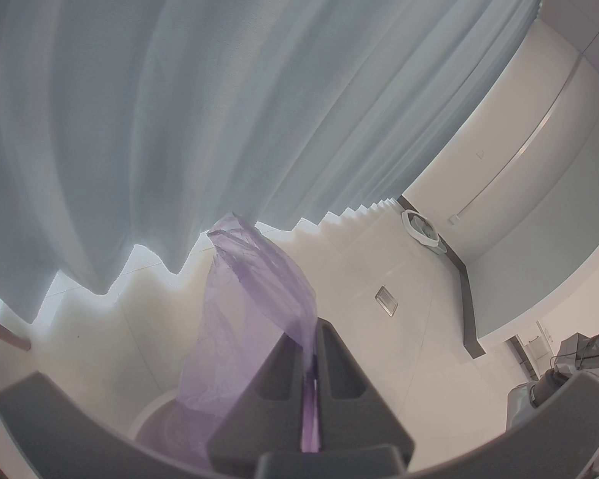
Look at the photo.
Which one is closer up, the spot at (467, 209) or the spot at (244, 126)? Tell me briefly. The spot at (244, 126), it seems.
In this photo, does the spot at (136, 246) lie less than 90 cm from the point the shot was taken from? Yes
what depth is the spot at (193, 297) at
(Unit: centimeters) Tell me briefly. The depth is 46.2 cm.
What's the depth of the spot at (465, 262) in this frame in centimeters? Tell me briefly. About 163.4 cm.
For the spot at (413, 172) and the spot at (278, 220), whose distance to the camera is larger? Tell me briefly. The farther one is the spot at (413, 172).
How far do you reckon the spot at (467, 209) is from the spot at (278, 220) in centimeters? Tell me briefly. Around 185.0 cm.
